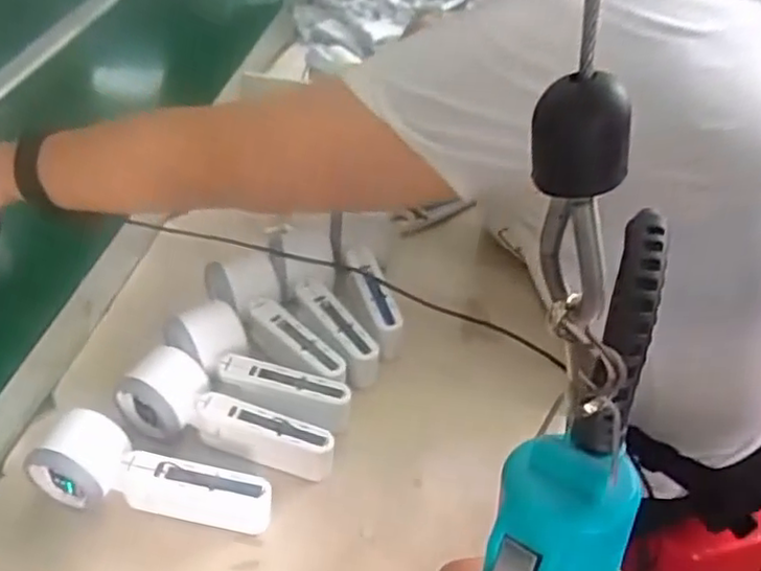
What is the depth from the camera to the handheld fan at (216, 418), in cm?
51.2
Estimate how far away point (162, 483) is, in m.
0.449
